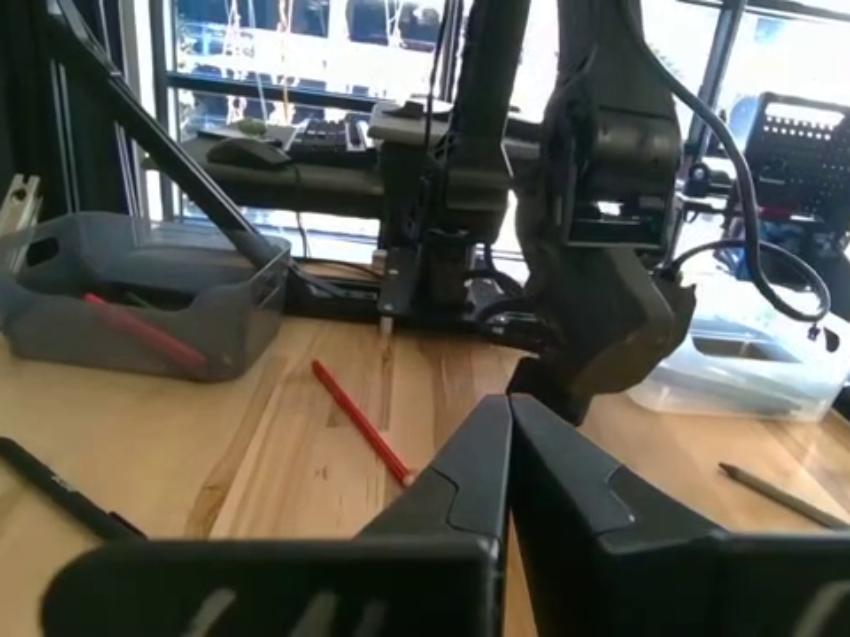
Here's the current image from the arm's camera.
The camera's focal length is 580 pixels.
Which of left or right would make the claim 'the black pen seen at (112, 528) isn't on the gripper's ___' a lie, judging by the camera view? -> left
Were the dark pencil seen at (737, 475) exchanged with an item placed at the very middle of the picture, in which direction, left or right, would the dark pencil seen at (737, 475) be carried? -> left
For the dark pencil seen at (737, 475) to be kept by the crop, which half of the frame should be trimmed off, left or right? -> left
